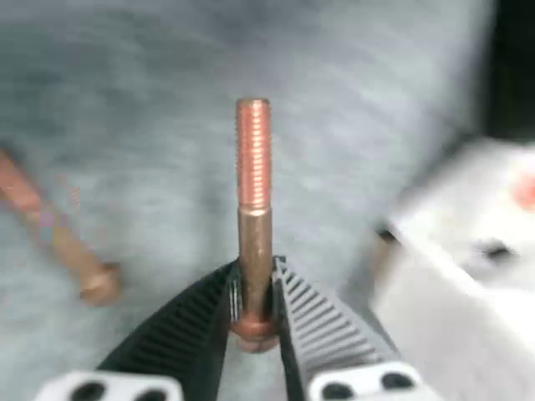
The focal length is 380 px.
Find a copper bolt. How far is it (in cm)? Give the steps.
Pixel: (255, 329)
Endpoints: (249, 98), (254, 351)
Apparent span = √((254 − 249)² + (351 − 98)²) = 253 px
Physical span ≈ 8.0 cm
Depth = focal length × physical span / apparent span = 380 × 8.0 / 253 = 12.0 cm
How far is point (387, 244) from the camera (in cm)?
17.8
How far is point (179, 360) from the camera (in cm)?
8.2
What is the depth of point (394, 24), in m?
0.13
